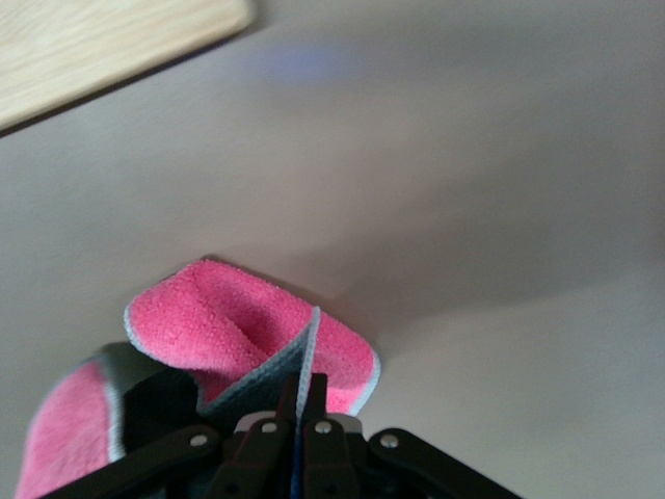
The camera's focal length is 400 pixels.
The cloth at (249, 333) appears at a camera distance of 18.6 cm.
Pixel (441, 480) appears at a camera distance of 9.4 cm.
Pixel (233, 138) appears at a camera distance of 16.2 cm.
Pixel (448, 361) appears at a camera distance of 22.0 cm.
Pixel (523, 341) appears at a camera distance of 21.6 cm.
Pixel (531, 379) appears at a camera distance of 22.9 cm.
